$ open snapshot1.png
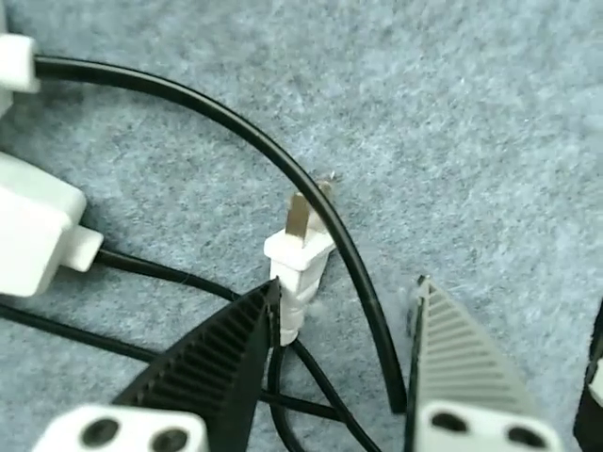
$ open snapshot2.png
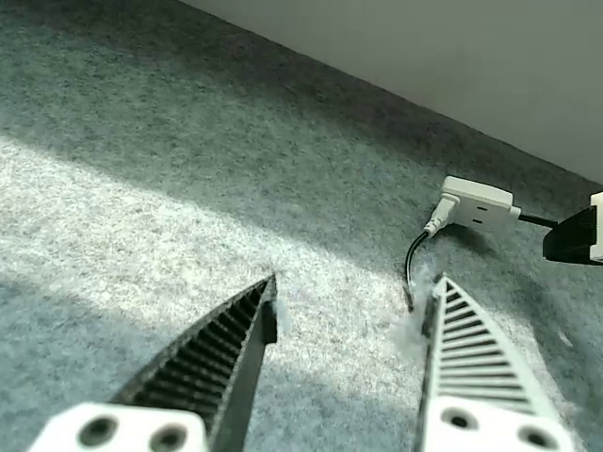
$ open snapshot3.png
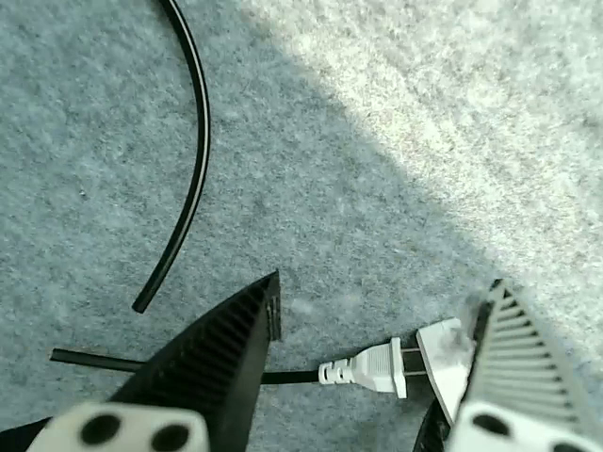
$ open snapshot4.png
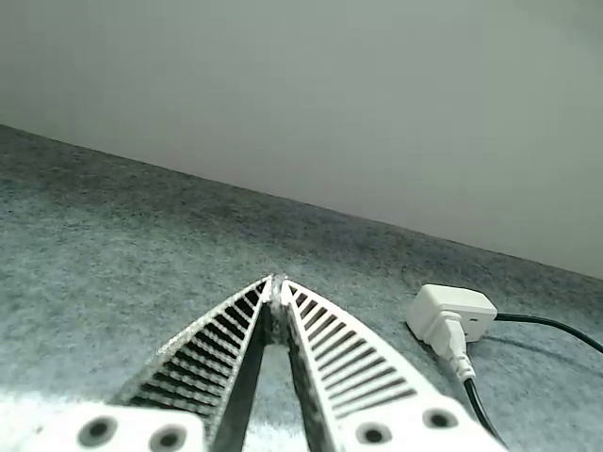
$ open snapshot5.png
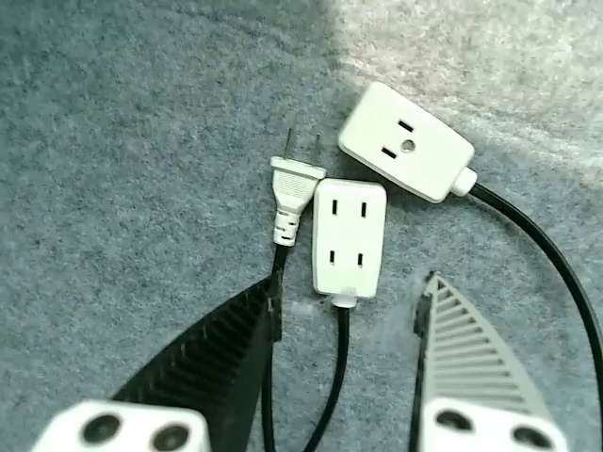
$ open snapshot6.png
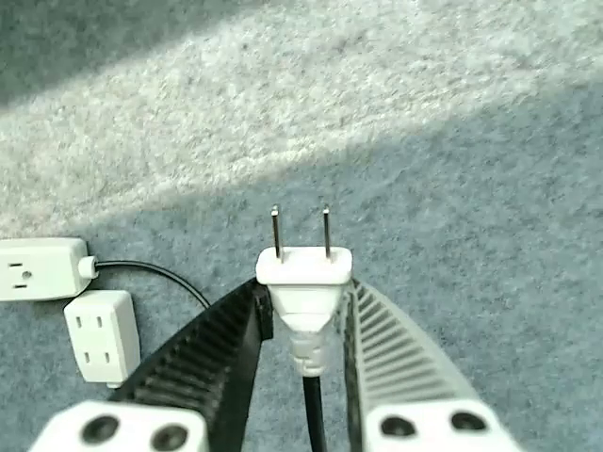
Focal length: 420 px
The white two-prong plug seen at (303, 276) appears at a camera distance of 121 mm.
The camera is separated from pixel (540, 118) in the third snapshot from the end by 363 mm.
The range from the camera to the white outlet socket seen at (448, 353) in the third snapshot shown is 187 mm.
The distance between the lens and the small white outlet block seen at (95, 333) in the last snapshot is 235 mm.
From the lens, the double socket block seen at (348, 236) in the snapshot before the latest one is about 179 mm away.
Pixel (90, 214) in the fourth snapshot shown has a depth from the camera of 254 mm.
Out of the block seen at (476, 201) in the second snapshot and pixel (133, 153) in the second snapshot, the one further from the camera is the block seen at (476, 201) in the second snapshot.
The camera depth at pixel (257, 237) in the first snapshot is 133 mm.
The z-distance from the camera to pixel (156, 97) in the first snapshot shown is 113 mm.
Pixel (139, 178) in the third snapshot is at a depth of 162 mm.
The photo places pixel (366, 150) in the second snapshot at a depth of 349 mm.
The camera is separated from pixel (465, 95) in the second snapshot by 426 mm.
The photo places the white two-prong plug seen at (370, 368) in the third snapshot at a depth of 196 mm.
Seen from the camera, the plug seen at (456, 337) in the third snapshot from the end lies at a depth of 223 mm.
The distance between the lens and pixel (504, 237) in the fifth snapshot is 184 mm.
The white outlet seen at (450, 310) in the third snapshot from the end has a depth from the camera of 235 mm.
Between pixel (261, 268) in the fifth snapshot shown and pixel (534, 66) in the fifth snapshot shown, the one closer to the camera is pixel (534, 66) in the fifth snapshot shown.
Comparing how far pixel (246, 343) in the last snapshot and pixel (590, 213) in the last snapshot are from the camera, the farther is pixel (590, 213) in the last snapshot.
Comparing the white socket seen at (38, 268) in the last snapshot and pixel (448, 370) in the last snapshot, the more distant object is the white socket seen at (38, 268) in the last snapshot.
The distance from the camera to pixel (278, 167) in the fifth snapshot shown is 187 mm.
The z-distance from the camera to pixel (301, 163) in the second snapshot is 307 mm.
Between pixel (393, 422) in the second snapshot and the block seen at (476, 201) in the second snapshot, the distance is 173 mm.
